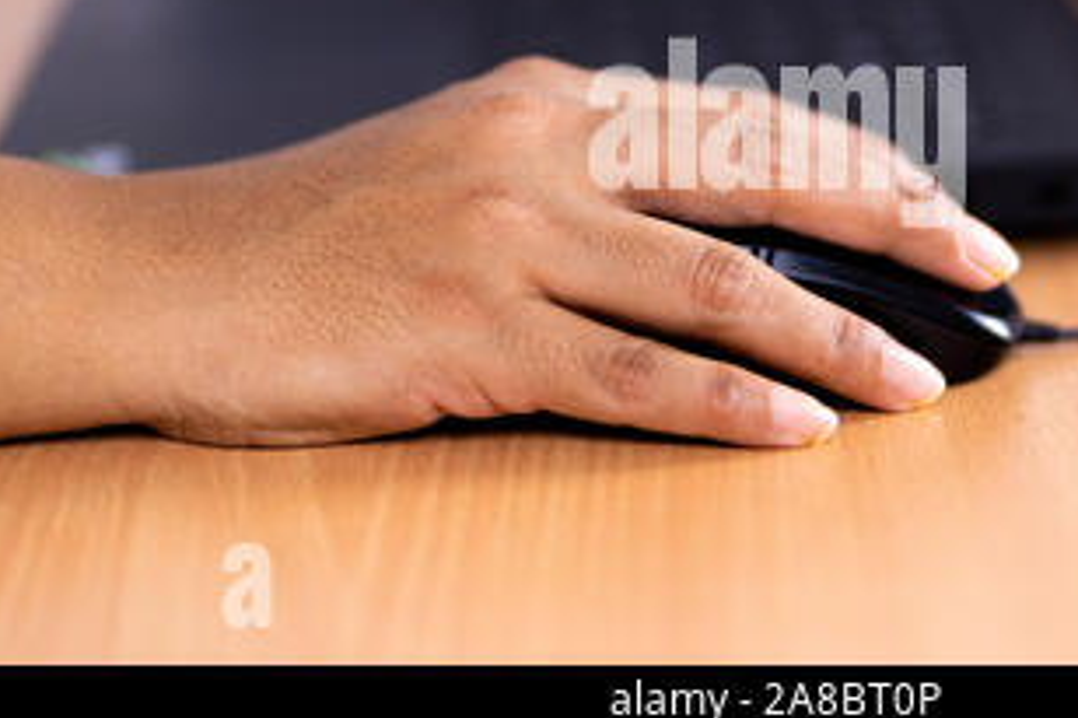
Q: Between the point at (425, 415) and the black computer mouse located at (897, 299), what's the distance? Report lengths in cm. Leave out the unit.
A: 9.1
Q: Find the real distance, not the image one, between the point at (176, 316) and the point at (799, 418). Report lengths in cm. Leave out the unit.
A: 11.8
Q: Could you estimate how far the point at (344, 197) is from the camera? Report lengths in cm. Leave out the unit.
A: 54.0
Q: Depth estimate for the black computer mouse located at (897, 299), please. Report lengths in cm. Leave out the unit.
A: 53.5
